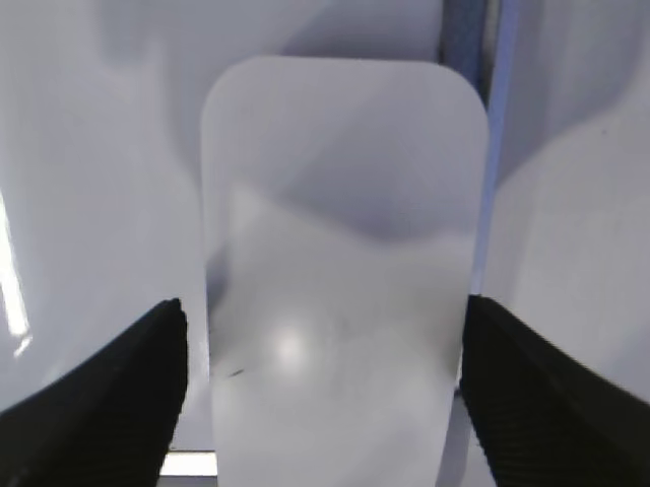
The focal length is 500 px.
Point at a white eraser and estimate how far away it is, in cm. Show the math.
Pixel: (341, 234)
Opposite edges: (208, 271), (470, 271)
Apparent size = 470 - 208 = 262 px
Actual size ≈ 5.9 cm
Distance from the camera = focal length · actual size / apparent size = 500 · 5.9 / 262 = 11.3 cm
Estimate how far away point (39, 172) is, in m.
0.140
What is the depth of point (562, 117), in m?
0.142
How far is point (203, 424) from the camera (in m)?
0.170
